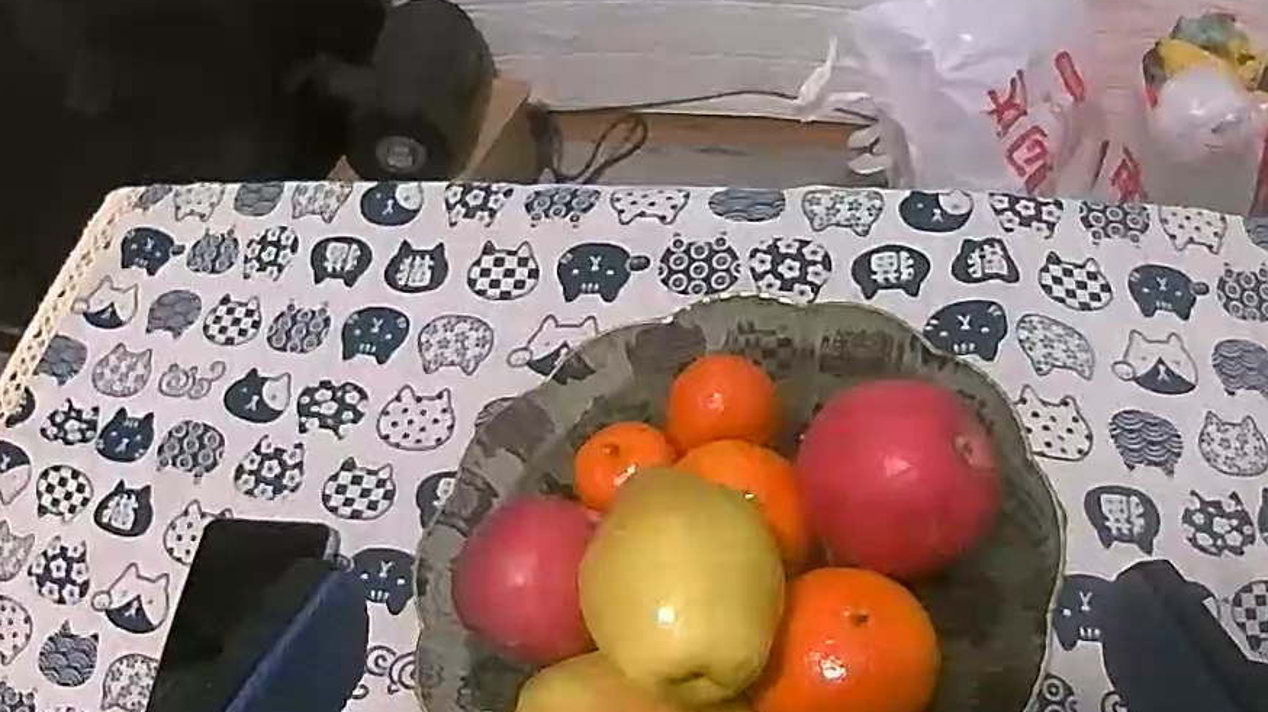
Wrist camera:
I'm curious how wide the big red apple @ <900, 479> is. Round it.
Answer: 7cm
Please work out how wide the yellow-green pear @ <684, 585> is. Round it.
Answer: 6cm
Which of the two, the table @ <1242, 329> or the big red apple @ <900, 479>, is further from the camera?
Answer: The table
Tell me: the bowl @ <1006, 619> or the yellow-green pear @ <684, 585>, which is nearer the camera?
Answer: The yellow-green pear
